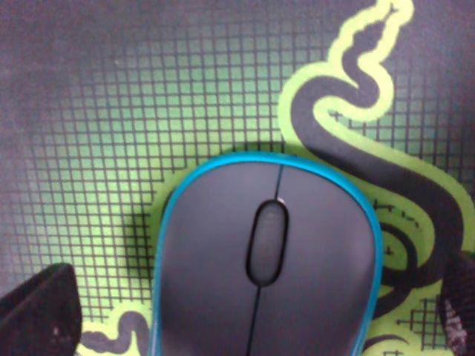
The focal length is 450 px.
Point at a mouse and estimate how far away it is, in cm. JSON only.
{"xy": [269, 256], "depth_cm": 10.6}
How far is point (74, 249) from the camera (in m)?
0.145
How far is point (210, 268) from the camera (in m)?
0.109
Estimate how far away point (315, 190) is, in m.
0.113
